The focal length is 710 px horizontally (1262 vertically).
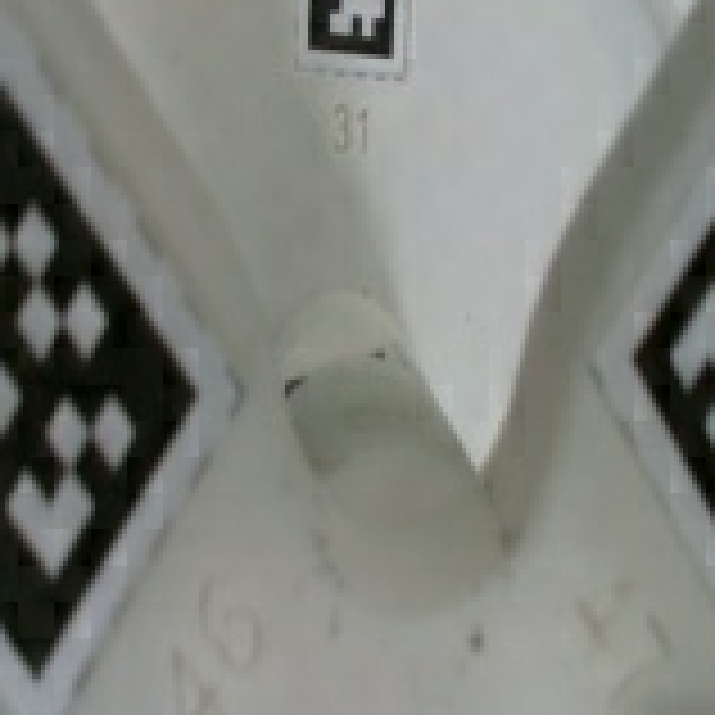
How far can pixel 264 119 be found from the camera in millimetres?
167

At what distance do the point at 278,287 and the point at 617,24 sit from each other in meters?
0.09

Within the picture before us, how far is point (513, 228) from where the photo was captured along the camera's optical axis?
0.17 m

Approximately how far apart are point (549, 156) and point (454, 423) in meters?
0.04

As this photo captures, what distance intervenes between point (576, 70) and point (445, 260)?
0.04 metres

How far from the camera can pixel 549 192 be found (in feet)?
0.57

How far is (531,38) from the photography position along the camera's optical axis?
0.17 metres

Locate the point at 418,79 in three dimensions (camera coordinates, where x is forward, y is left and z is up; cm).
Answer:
(16.9, -1.4, 3.7)

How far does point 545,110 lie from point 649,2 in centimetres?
2.7

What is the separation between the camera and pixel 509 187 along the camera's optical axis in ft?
0.57

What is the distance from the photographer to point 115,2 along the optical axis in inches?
6.39

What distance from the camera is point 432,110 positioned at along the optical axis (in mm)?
170

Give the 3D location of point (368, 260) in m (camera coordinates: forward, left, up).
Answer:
(0.172, -0.003, 0.013)

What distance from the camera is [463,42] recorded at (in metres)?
0.17

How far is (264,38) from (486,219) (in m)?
0.06

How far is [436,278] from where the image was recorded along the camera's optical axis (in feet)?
0.57

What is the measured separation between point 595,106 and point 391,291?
5.5cm

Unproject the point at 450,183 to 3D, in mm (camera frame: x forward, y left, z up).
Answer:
(172, -22, 24)
